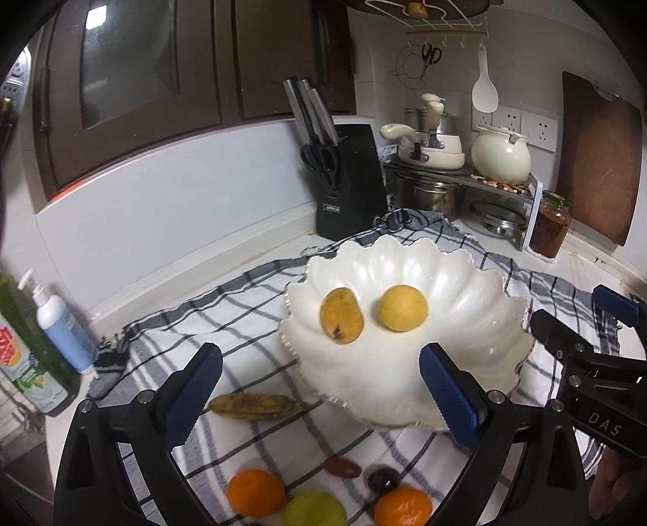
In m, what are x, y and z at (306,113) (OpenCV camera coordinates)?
(-0.024, -0.272, 0.356)

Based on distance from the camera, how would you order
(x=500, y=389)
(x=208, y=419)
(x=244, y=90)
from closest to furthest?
(x=500, y=389) < (x=208, y=419) < (x=244, y=90)

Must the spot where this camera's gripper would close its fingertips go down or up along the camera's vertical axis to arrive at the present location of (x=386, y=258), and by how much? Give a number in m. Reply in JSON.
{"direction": "up", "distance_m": 0.059}

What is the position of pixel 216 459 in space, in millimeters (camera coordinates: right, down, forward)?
(-102, 181, 178)

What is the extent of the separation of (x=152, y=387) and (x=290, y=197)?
1.411 feet

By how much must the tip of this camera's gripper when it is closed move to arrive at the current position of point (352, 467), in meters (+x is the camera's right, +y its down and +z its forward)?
(0.027, 0.128, 0.033)

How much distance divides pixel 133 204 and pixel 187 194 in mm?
94

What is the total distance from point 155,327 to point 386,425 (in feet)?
1.17

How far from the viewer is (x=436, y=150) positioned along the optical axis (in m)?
0.47

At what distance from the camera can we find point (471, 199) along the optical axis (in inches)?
23.16

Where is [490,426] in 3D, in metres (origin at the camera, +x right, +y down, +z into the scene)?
(0.050, 0.044, 0.050)

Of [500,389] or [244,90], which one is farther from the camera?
[244,90]

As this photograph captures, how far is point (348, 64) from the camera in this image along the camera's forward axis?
19.89 inches

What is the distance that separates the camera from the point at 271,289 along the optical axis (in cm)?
38.7

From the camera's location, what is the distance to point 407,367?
9.93 inches

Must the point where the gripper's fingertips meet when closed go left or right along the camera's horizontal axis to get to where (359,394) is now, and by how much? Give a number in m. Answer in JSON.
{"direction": "right", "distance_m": 0.039}

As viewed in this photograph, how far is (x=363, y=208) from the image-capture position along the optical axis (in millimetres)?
489

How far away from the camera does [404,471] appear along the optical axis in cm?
16.2

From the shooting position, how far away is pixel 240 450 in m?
0.19

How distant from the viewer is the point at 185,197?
350mm

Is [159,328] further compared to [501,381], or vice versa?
[159,328]

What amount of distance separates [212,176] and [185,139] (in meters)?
0.09

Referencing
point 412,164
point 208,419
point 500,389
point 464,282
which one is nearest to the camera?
point 500,389

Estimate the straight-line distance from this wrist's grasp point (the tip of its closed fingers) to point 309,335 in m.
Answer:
0.15

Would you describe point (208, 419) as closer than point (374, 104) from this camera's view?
Yes

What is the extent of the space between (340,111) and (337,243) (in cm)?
39.6

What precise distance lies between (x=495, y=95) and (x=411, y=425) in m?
0.65
